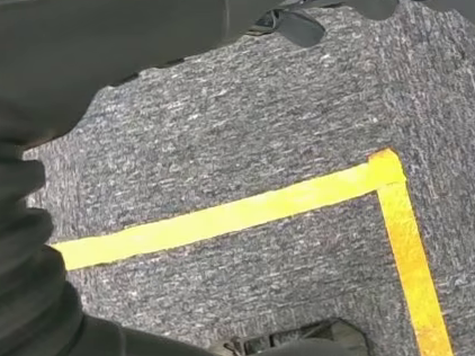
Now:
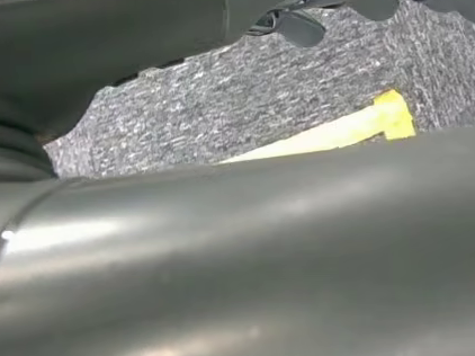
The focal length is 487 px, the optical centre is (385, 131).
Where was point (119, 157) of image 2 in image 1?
[106, 194]
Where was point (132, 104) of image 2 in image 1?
[123, 140]
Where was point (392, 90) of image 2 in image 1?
[388, 149]
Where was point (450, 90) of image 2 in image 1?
[447, 153]
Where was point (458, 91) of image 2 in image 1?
[455, 155]
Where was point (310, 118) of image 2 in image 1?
[302, 171]
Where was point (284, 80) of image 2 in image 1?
[278, 129]
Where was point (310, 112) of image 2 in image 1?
[302, 164]
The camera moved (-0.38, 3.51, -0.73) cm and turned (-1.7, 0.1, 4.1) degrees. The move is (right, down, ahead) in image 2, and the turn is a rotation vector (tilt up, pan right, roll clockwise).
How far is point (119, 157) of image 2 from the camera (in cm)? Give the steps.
Same point in image 1: (106, 194)
Lens distortion: small
With the camera's turn undone = (106, 194) rotated by (1.7, -0.1, -4.1) degrees = (111, 199)
Parallax in y = 199 - 157 = 42 px
Pixels from centre = 199 - 131 = 68 px
Depth = (focal length * move down - pixels from centre * move ahead) / parallax = (487 * 3.51 - 68 * (-0.73)) / 42 = (1709.37 - (-49.64)) / 42 = 1759.01 / 42 = 41.9 cm
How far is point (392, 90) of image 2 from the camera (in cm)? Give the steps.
Same point in image 1: (388, 149)
Lens distortion: small
With the camera's turn undone = (388, 149) rotated by (1.7, -0.1, -4.1) degrees = (388, 134)
Parallax in y = 134 - 90 = 44 px
Pixels from centre = 134 - 131 = 3 px
Depth = (focal length * move down - pixels from centre * move ahead) / parallax = (487 * 3.51 - 3 * (-0.73)) / 44 = (1709.37 - (-2.19)) / 44 = 1711.56 / 44 = 38.9 cm
